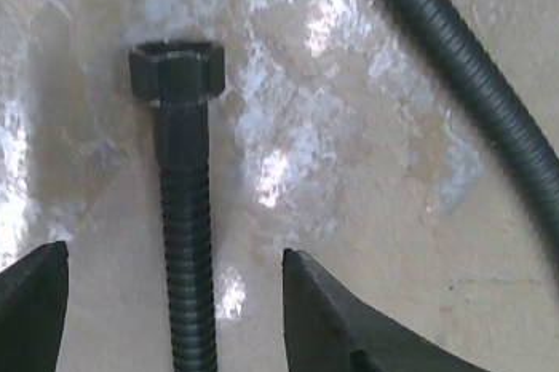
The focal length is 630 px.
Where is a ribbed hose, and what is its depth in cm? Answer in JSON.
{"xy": [184, 187], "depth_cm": 16.5}
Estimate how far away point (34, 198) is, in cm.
17.7
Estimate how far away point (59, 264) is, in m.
0.137
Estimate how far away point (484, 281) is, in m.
0.201
